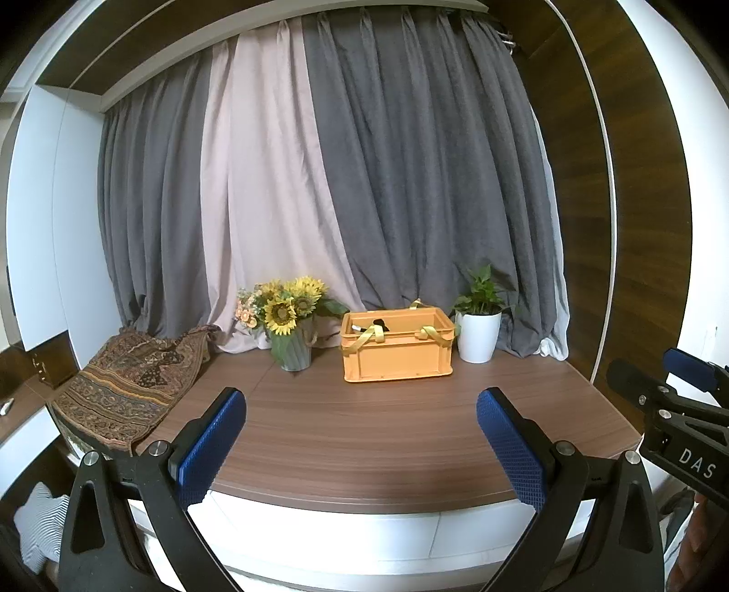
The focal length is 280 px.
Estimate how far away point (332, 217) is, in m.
0.878
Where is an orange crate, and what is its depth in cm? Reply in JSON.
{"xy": [397, 353], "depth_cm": 70.5}
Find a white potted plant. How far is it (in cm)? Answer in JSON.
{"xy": [479, 328], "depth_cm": 72.4}
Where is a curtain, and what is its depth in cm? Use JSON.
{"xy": [365, 182], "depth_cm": 76.0}
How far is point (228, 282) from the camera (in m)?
0.932
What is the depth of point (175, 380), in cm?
72.6
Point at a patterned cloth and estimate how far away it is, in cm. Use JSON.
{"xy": [128, 387], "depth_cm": 63.3}
